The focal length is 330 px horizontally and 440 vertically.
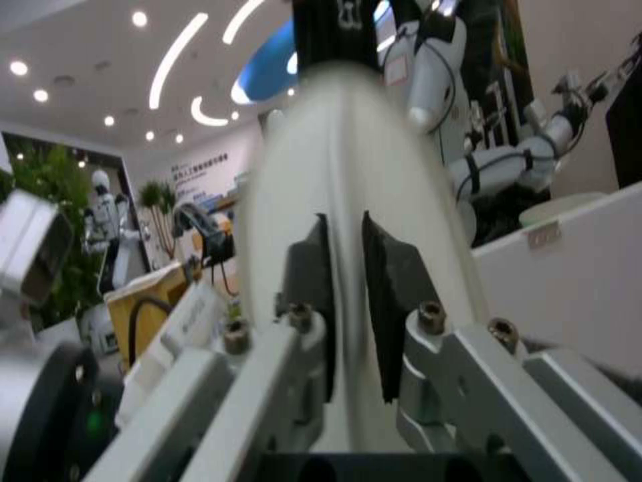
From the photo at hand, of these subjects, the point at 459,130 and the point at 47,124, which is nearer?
the point at 459,130

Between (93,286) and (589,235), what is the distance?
3750mm

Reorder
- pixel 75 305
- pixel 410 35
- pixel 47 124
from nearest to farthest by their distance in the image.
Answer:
1. pixel 410 35
2. pixel 75 305
3. pixel 47 124

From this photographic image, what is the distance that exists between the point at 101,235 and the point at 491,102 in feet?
11.351

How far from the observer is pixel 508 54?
7.149 ft

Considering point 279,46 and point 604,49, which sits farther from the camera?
point 279,46

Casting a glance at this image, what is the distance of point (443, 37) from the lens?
84.7 cm

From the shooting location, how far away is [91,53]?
380.4 cm

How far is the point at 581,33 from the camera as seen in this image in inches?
51.56

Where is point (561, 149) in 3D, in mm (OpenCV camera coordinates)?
(611, -177, 826)

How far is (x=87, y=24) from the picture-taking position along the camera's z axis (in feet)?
11.319

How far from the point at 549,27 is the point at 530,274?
147.8cm

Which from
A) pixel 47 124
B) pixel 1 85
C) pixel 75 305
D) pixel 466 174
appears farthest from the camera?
pixel 47 124

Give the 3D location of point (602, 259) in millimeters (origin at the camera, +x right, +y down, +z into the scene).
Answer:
(387, 18, 447)

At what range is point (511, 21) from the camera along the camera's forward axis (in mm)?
2129

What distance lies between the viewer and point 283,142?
0.169 meters

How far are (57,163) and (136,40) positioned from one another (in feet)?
4.724

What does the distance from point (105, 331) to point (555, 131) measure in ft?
11.451

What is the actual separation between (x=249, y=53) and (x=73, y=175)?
275.4cm

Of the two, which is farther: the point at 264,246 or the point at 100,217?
the point at 100,217

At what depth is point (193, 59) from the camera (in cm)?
459.4

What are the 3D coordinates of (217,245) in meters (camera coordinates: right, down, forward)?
(-0.946, 0.024, 2.957)

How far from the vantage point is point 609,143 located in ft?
4.298
